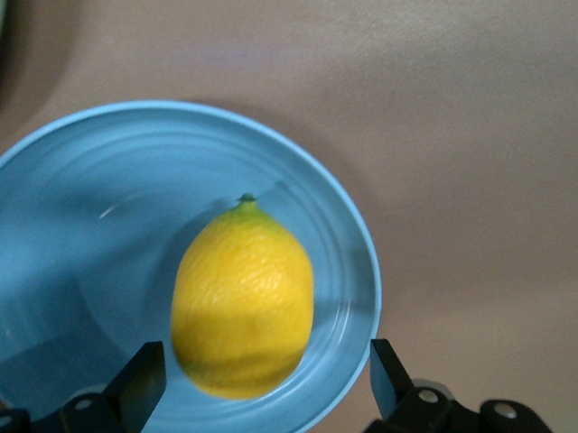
Are the gripper and the blue plate at (109, 191) aligned to within 5 cm? Answer: no
Approach-axis distance from fingertips to the blue plate at (109, 191), please. In centimeters, please. Answer: 0.7 cm
What left-right shift would put the TCP in line with the lemon at (241, 315) (centimeters)? Answer: left: 0.8 cm
